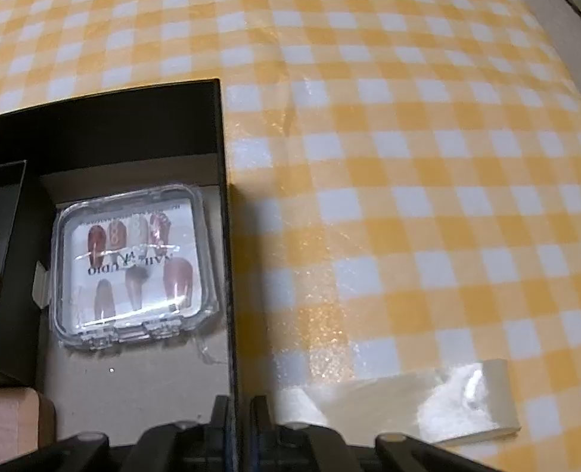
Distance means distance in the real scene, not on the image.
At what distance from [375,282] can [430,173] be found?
2.98 inches

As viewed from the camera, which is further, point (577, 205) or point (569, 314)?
point (577, 205)

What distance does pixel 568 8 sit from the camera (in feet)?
1.21

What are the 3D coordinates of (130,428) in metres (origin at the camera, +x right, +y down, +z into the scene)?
(-0.064, 0.077, 0.160)

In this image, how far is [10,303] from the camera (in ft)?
0.50

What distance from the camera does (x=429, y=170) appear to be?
0.24m

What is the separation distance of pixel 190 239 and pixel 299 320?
0.202 ft

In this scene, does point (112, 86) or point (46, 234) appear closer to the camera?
point (46, 234)

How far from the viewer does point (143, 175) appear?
0.21 metres

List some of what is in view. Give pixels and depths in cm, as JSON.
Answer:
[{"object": "inner tray", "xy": [8, 275], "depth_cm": 15.4}, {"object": "black box", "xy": [136, 126], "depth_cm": 18.4}]

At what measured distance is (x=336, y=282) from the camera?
0.20 metres

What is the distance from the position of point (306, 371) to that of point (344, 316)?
0.03m

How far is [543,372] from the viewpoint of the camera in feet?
0.60

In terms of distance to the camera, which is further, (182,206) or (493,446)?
(182,206)

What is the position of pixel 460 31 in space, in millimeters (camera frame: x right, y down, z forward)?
(135, -162, 305)

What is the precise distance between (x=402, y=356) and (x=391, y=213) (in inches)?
2.85

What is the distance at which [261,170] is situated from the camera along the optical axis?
227 millimetres

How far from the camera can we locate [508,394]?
0.547 ft
